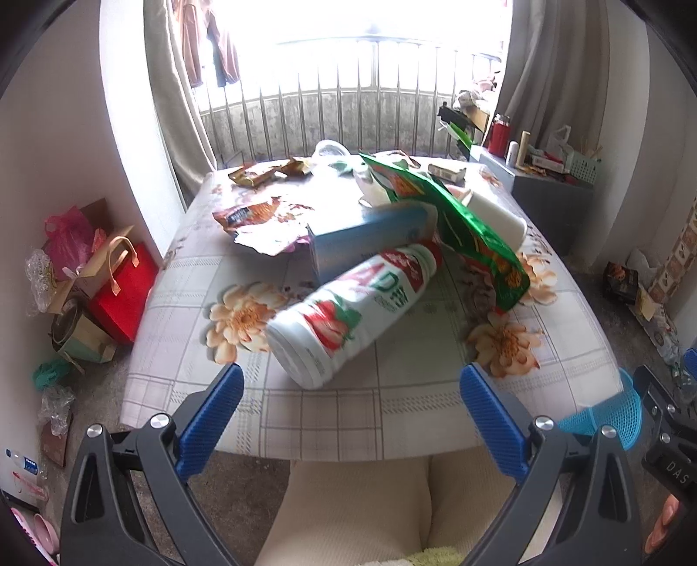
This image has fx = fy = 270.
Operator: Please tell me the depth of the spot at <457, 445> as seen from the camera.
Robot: 18.0 centimeters.
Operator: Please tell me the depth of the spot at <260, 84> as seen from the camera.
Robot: 146.3 centimeters.
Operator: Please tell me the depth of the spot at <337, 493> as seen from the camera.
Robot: 20.6 centimeters.
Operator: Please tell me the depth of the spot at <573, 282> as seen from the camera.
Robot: 29.3 centimeters.
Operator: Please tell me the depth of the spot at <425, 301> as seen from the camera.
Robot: 28.1 centimeters.
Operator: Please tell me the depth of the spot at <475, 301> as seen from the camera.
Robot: 27.9 centimeters.
